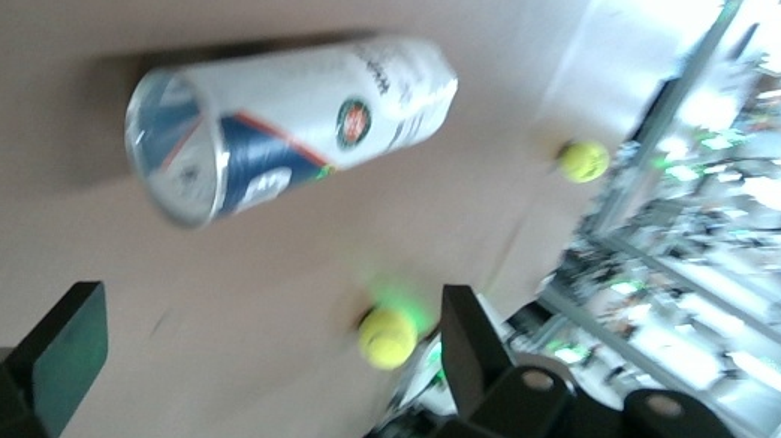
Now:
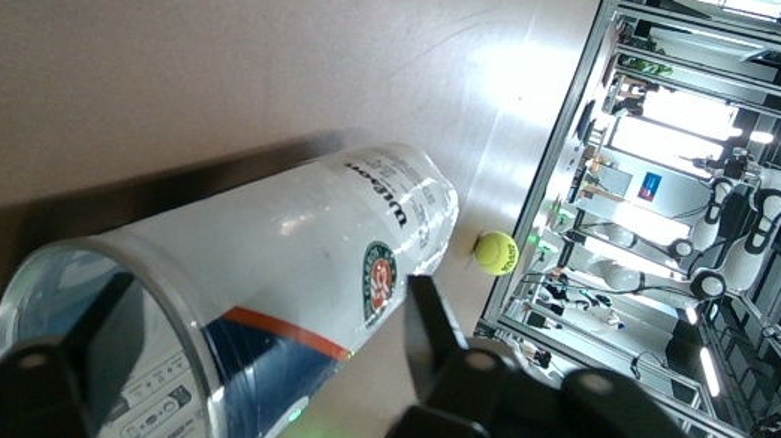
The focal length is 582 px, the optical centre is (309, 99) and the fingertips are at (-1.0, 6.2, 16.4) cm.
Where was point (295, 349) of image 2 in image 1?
[276, 143]
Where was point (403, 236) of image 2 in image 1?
[381, 100]
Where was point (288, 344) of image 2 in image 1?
[271, 139]
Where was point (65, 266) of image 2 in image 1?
[164, 89]
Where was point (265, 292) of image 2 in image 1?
[262, 108]
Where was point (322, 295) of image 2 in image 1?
[302, 118]
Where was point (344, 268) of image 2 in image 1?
[323, 107]
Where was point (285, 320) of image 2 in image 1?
[270, 126]
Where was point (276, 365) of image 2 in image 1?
[261, 148]
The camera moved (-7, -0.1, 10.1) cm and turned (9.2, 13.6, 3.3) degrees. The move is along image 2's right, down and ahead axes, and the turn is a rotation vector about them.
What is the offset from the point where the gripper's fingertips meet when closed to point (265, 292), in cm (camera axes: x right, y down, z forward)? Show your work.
Same point in image 1: (262, 108)
Lens distortion: small
Corrected for the turn = (262, 108) rotated by (-9.2, -13.6, -3.3) degrees = (119, 213)
Shift in x = 119 − 265 = -146 px
Pixels from centre = 119 − 309 = -190 px
Depth = (focal length × move right − pixels from centre × move ahead) / shift = (582 × (-7) − (-190) × 10.1) / (-146) = (-4074 − (-1919)) / (-146) = -2155 / (-146) = 14.8 cm
Right of the camera = (x − centre x) × depth / focal length = (265 − 309) × 14.8 / 582 = -1.1 cm
Down from the camera = (y − centre y) × depth / focal length = (292 − 99) × 14.8 / 582 = 4.9 cm
From the fingertips = (right, down, depth) − fingertips = (-1.1, 4.9, 14.8) − (-1.0, 6.2, 16.4) = (-0.1, -1.3, -1.6) cm
Between the fingers? maybe
